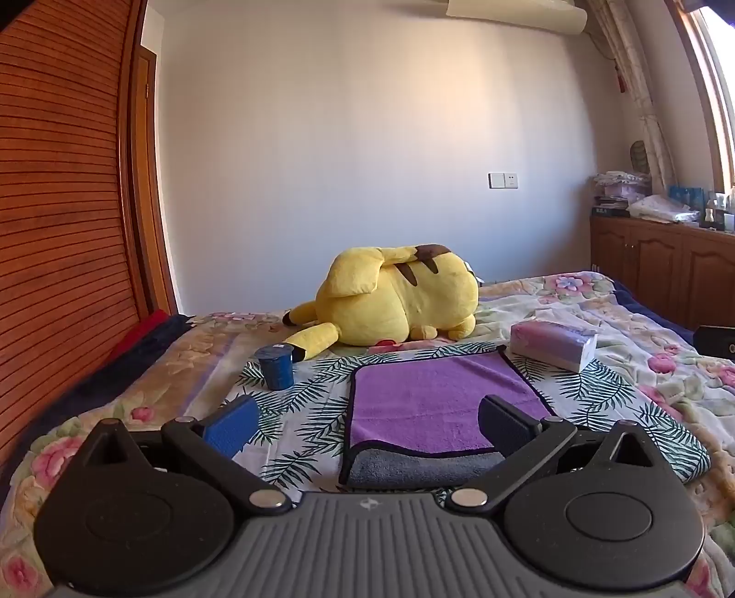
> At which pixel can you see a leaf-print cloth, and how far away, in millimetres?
(317, 418), 471 mm
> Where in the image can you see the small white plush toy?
I don't see the small white plush toy anywhere in the frame.
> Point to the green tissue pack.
This photo doesn't show any green tissue pack.
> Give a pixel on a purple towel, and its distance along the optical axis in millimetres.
(437, 400), 481 mm
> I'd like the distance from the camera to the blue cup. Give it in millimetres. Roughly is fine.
548 mm
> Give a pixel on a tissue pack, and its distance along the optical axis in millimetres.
(554, 343), 533 mm
